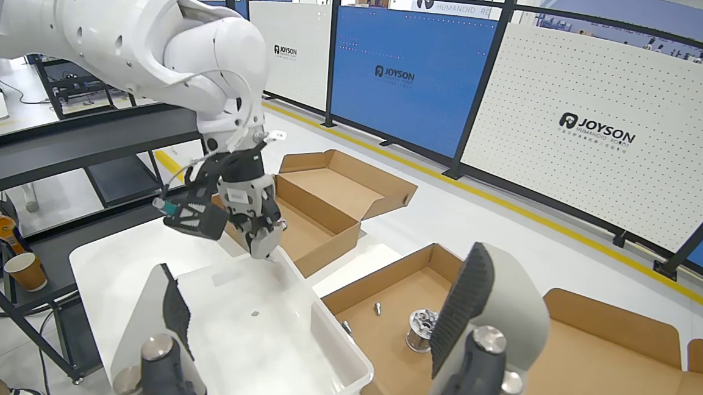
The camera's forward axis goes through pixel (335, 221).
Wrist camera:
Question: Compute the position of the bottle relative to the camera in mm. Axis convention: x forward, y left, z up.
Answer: 729, 853, 9

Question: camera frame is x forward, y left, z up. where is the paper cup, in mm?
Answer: 725, 779, -95

